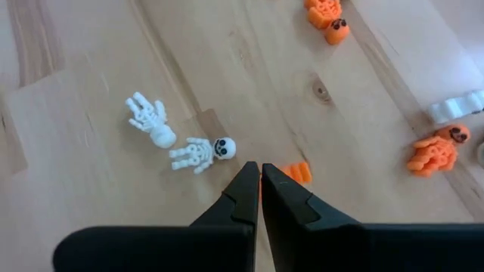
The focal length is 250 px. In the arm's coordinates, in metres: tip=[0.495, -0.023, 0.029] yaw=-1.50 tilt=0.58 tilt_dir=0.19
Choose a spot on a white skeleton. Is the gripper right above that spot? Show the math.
White skeleton: pixel (197, 154)
Where the gripper would land: (262, 178)
Gap right in the picture ≈ -0.034 m
Gap up in the picture ≈ 0.011 m
Picture right, in the arm's axes = (cos(yaw), sin(yaw)) = (cos(-1.50), sin(-1.50)) = (0.071, -0.997)
Picture up, in the arm's axes = (-sin(yaw), cos(yaw)) = (0.997, 0.071)
Move = gap right × picture right + gap up × picture up = -0.034 × (0.071, -0.997) + 0.011 × (0.997, 0.071) = (0.009, 0.035) m
Goal = tip + move = (0.495, -0.023) + (0.009, 0.035) = (0.504, 0.012) m
Distance to move = √(0.009² + 0.035²) = 0.036 m
Lined up (within 0.02 m)? 0.036 ≥ 0.02, so no
